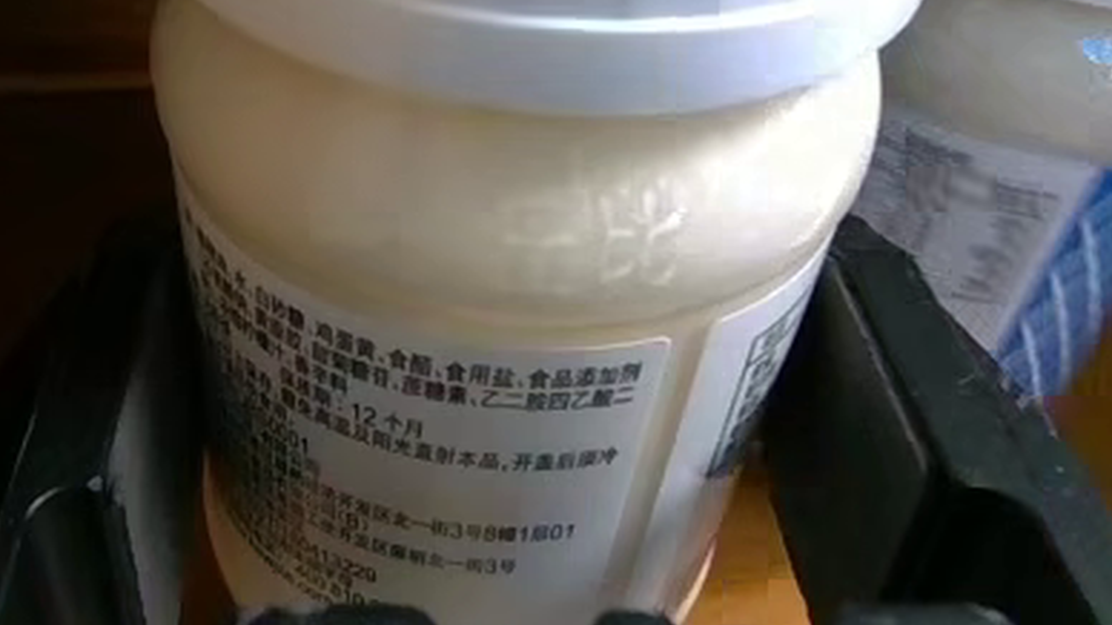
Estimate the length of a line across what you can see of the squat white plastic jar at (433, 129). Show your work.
True size ≈ 4.5 cm
Endpoints: (164, 129), (875, 129)
Size in the image = 875 - 164 = 711 px
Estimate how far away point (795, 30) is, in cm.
6.0
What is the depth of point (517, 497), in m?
0.08
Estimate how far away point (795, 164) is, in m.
0.07
